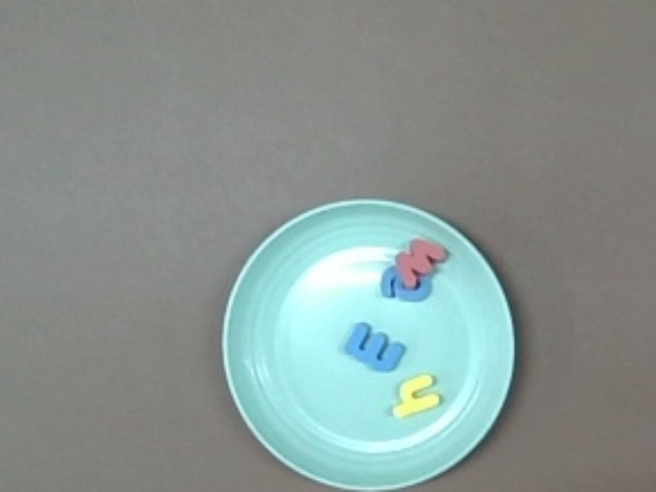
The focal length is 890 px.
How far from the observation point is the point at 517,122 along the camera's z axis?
61.7 cm

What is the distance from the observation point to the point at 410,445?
61.6 cm

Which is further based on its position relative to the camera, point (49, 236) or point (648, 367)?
point (49, 236)

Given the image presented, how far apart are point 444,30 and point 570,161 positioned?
0.124m

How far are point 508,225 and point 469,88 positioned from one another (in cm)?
9.7

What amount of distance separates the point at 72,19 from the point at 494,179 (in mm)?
313

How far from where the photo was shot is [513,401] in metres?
0.612

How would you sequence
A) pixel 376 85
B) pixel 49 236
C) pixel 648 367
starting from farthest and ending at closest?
1. pixel 49 236
2. pixel 376 85
3. pixel 648 367

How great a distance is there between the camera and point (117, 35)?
67.1 cm

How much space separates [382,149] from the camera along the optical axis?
63.4cm

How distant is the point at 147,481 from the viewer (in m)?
0.660

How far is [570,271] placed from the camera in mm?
607

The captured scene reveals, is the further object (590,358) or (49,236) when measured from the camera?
(49,236)

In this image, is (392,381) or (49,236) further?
(49,236)

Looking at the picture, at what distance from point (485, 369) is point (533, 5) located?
25.0 cm

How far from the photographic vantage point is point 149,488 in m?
0.660

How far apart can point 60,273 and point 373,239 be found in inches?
8.95

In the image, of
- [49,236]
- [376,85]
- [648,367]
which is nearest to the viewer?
[648,367]

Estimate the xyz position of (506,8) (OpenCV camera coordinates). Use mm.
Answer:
(123, -162, 621)

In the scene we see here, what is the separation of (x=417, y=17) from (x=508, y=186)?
13.0 centimetres

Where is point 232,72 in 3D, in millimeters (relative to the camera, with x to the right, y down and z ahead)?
(-63, -118, 655)

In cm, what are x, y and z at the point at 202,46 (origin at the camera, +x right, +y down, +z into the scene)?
(-8.3, -13.4, 65.9)

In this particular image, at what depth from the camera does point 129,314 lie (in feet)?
2.182
